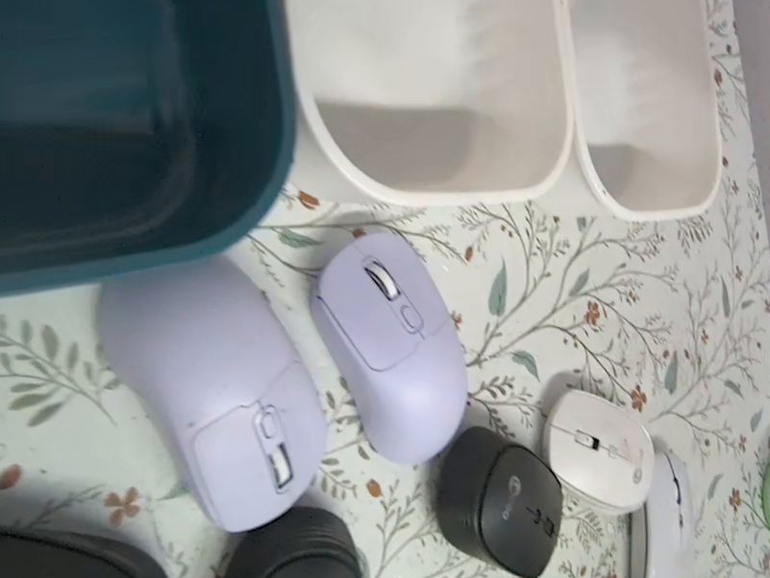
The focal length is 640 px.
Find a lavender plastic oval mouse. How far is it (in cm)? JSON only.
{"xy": [392, 339], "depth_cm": 29.4}
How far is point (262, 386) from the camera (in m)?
0.245
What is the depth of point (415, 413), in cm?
30.1
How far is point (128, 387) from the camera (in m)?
0.247
